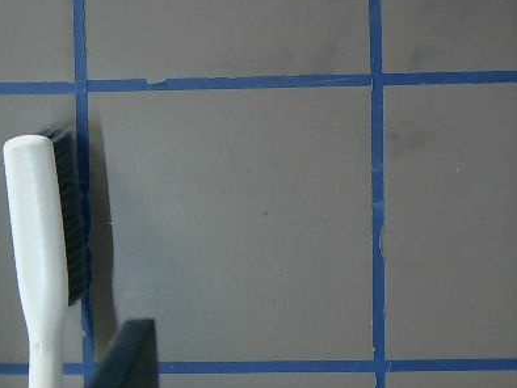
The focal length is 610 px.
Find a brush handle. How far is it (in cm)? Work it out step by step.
Position in the image: (28, 155)
Edge pixels: (16, 271), (66, 266)
Span in pixels = √((66 − 16)² + (271 − 266)²) = 50 px
Actual span ≈ 3.6 cm
Depth = focal length × actual span / span in pixels = 610 × 3.6 / 50 = 43.9 cm
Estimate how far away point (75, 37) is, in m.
0.499
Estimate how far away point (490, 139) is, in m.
0.495
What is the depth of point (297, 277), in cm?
50.3
